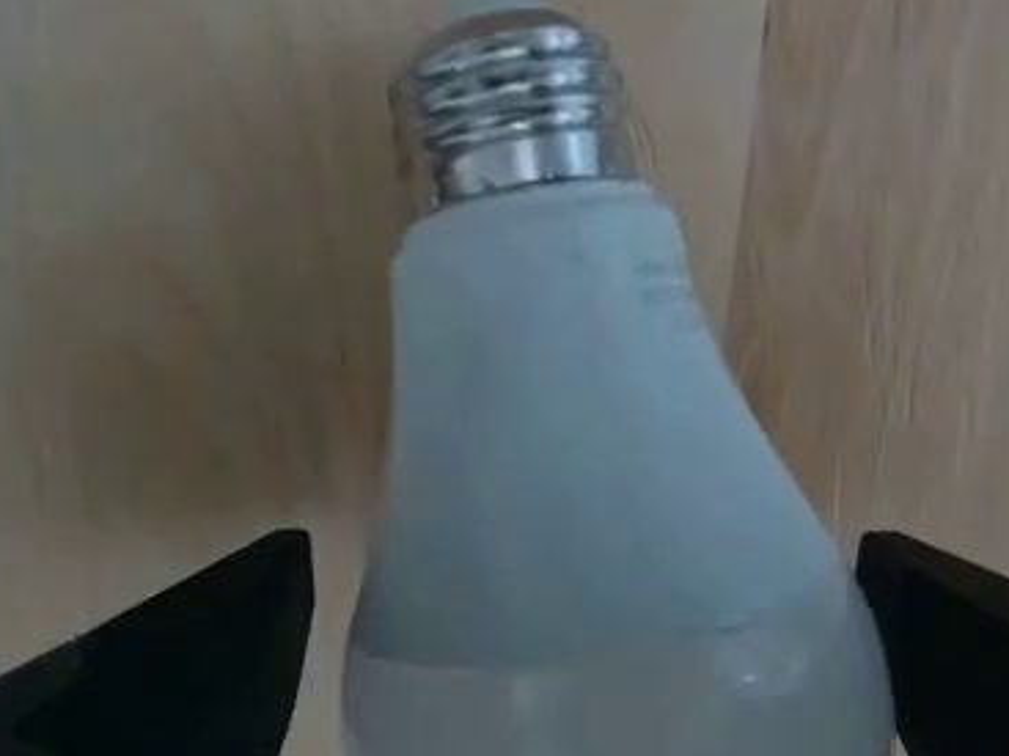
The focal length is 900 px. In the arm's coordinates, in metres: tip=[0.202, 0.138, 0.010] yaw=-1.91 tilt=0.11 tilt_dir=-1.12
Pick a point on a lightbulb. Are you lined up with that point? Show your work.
Lightbulb: pixel (595, 537)
Spot straight below the gripper: (587, 555)
Offset right in the image: about -0.005 m
Offset up in the image: about 0.015 m
Image right, in the arm's axes = (cos(yaw), sin(yaw)) = (cos(-1.91), sin(-1.91)) = (-0.333, -0.943)
Image up, in the arm's axes = (-sin(yaw), cos(yaw)) = (0.943, -0.333)
Move = offset right * image right + offset up * image up = -0.005 * (-0.333, -0.943) + 0.015 * (0.943, -0.333) = (0.016, 0.000) m
Target = tip + move = (0.202, 0.138) + (0.016, 0.000) = (0.218, 0.138) m
Length of the move = sqrt(0.016^2 + 0.000^2) = 0.016 m
Lined up (within 0.02 m)? 0.016 < 0.02, so yes
